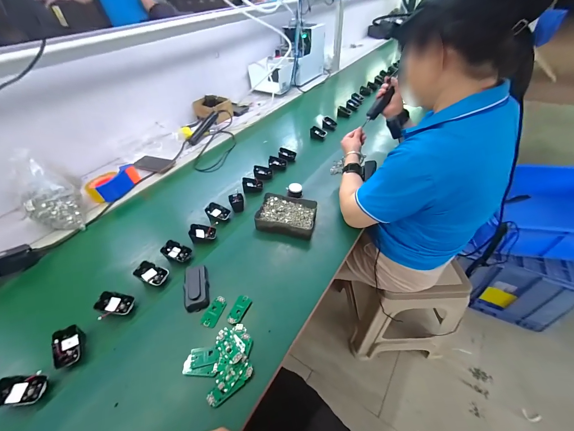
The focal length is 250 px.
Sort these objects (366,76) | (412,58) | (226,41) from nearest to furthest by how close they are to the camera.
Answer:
1. (412,58)
2. (226,41)
3. (366,76)

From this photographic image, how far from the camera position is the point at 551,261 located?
1.018 meters

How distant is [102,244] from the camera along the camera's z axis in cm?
77.2

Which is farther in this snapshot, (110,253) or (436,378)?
(436,378)

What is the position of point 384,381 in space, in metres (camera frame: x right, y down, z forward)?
(0.428, 0.727, 1.084)

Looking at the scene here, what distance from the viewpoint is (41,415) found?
16.49 inches

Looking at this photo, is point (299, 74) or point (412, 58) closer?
point (412, 58)

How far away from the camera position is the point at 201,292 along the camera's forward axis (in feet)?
1.760

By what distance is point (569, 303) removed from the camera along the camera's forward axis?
1005mm

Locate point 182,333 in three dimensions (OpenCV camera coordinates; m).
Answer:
(-0.238, 0.268, 0.564)

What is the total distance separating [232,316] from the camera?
0.524m

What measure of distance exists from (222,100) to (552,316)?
181.4 centimetres

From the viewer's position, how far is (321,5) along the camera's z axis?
5.153 ft

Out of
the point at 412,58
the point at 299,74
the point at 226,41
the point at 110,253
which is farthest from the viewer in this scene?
the point at 299,74

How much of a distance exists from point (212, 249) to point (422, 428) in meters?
1.040

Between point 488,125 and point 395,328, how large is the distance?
105.7 centimetres

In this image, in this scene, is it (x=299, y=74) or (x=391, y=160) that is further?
(x=299, y=74)

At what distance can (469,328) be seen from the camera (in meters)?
1.129

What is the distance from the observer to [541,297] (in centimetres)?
105.0

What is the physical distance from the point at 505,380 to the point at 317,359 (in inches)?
30.01

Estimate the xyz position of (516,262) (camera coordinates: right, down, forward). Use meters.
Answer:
(0.955, 0.197, 1.031)

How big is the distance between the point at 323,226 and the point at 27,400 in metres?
0.679

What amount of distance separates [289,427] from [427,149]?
676 millimetres
